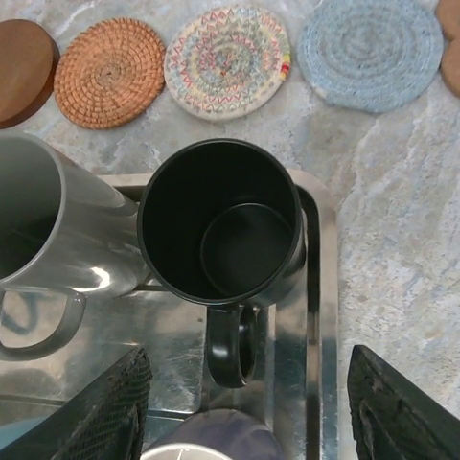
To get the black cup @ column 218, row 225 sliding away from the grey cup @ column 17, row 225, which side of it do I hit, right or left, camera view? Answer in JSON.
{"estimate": "left"}
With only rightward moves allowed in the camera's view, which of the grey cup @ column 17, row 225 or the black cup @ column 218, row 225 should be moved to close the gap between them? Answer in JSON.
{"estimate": "the grey cup"}
